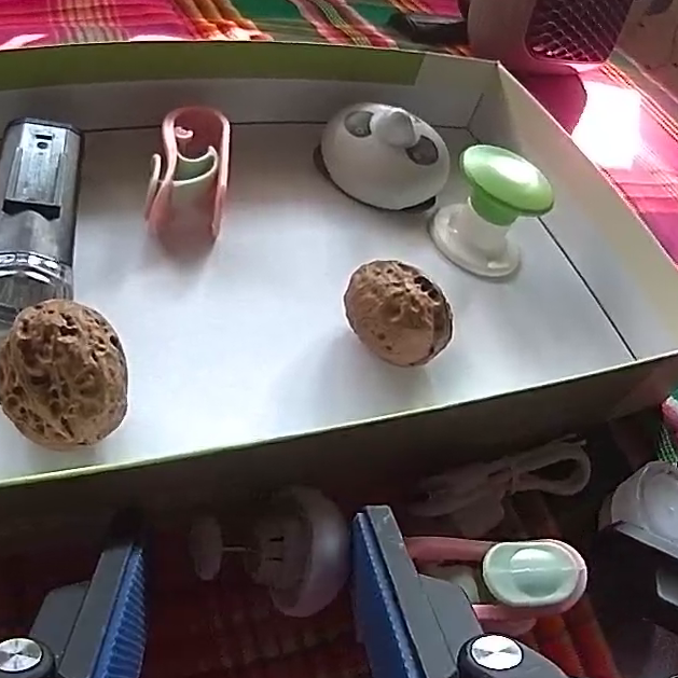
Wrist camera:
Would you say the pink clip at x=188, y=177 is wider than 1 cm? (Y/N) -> Y
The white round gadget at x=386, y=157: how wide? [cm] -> 4.5 cm
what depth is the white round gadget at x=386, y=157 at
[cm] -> 21.0 cm
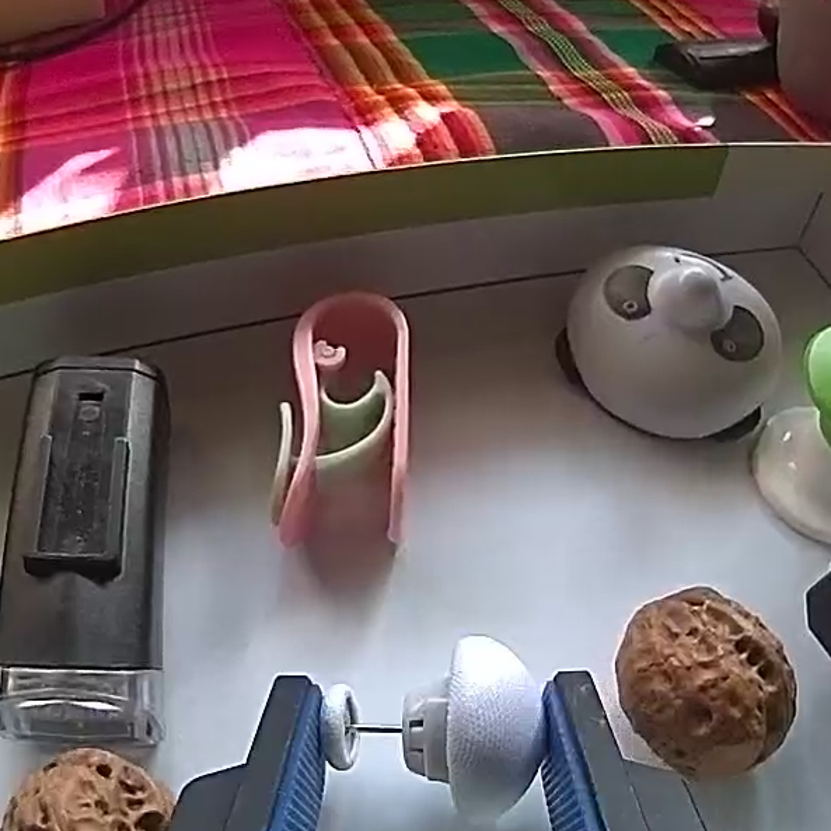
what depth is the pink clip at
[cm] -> 14.8 cm
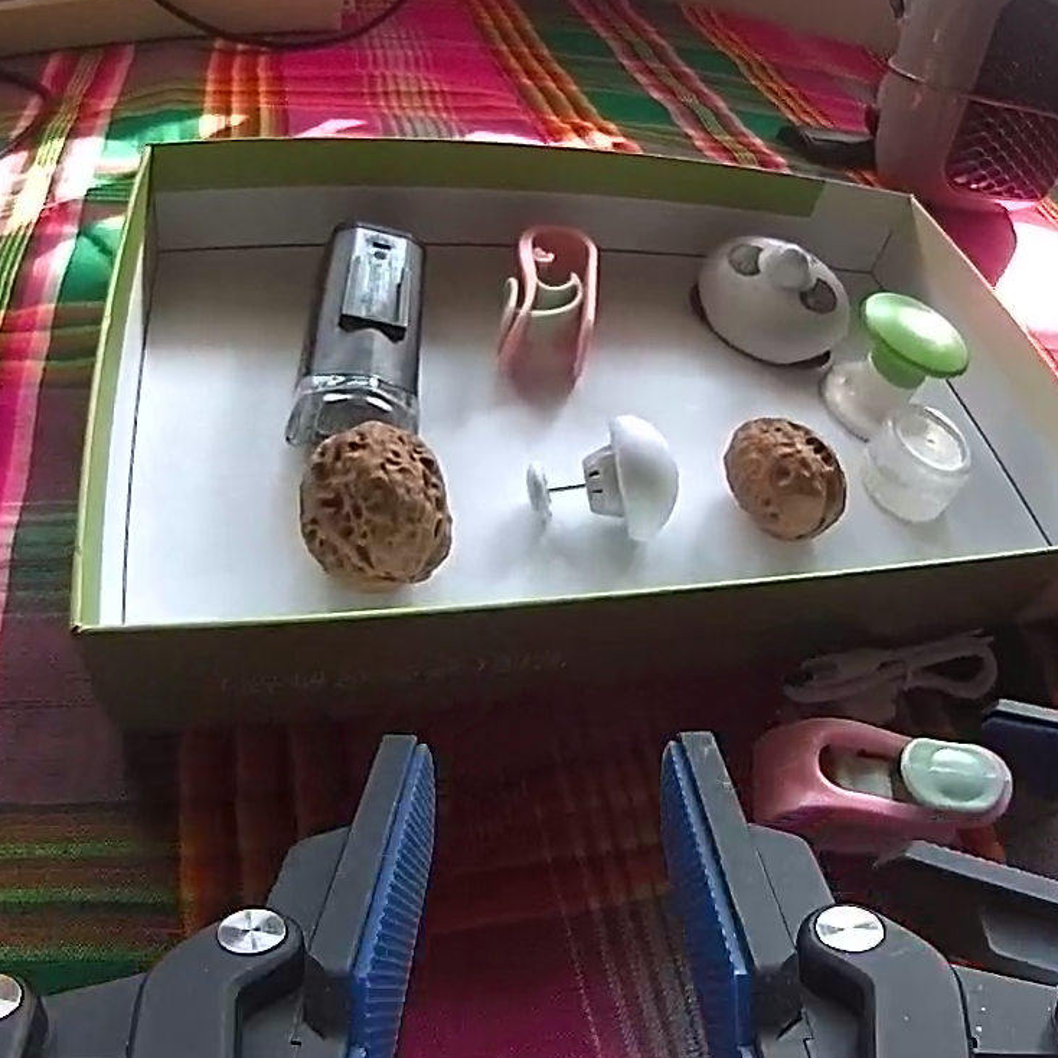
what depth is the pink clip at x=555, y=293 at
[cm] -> 22.2 cm
